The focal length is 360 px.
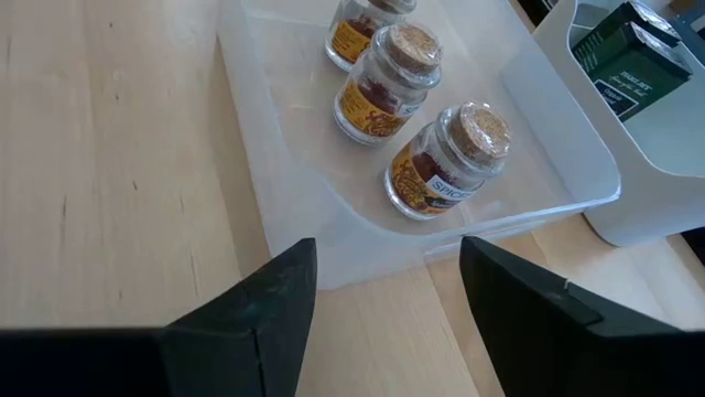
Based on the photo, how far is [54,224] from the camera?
0.133m

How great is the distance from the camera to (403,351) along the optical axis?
0.164 metres

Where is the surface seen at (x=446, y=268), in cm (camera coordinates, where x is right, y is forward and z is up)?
(5.3, 19.9, -3.9)

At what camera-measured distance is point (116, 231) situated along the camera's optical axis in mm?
140

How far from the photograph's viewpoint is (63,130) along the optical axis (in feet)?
0.497

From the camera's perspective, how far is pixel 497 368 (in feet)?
0.275

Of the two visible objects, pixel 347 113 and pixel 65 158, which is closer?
pixel 65 158

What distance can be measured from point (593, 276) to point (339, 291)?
195 mm

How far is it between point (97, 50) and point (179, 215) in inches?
4.00

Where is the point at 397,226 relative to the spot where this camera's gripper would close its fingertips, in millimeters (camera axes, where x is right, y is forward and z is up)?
(14, 88, 3)

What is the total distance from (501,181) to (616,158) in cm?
7.8

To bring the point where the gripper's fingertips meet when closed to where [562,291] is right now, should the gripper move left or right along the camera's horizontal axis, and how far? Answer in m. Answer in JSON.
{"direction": "right", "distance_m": 0.033}

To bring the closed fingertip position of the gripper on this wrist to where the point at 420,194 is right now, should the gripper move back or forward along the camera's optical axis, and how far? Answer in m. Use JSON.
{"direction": "forward", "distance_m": 0.069}

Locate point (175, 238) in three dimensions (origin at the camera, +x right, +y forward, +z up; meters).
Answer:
(-0.073, 0.148, -0.016)

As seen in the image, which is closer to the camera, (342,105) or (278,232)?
(278,232)

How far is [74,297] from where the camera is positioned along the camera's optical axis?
4.90 inches

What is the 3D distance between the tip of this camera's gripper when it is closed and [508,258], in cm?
3.5

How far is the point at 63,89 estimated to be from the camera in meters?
0.161

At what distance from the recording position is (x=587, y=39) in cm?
28.8

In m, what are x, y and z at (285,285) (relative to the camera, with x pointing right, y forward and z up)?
(-0.014, 0.074, -0.018)

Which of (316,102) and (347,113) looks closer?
(347,113)

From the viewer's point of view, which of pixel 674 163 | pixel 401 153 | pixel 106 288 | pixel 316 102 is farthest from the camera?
pixel 674 163

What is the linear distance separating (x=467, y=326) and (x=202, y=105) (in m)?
0.181

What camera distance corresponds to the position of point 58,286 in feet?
0.407

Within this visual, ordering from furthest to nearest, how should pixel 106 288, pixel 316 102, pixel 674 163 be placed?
pixel 674 163 > pixel 316 102 > pixel 106 288

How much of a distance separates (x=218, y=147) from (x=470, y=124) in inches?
4.75

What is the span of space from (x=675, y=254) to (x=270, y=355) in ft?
1.285
